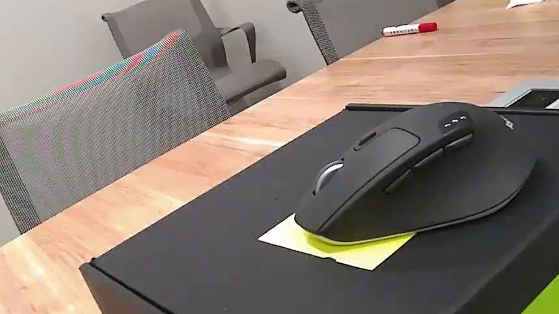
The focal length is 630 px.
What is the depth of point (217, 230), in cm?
33.8
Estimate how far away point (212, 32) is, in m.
2.799
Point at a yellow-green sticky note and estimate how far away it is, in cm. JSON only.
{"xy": [366, 255], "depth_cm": 26.0}
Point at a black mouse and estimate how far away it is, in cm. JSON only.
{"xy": [447, 161], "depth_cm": 27.2}
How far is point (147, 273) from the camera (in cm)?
32.2
